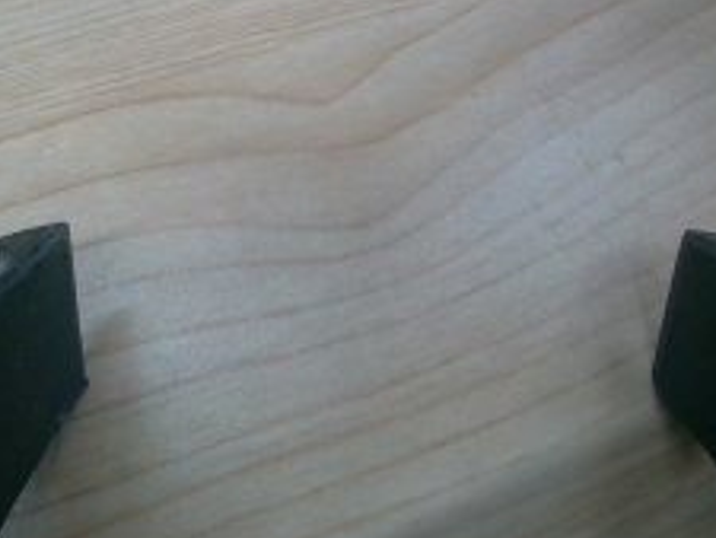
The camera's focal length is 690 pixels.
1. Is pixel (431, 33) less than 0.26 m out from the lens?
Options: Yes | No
Yes
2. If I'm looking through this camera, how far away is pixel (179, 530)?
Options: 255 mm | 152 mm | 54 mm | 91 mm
91 mm
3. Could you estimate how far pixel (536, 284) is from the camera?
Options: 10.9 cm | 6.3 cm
10.9 cm
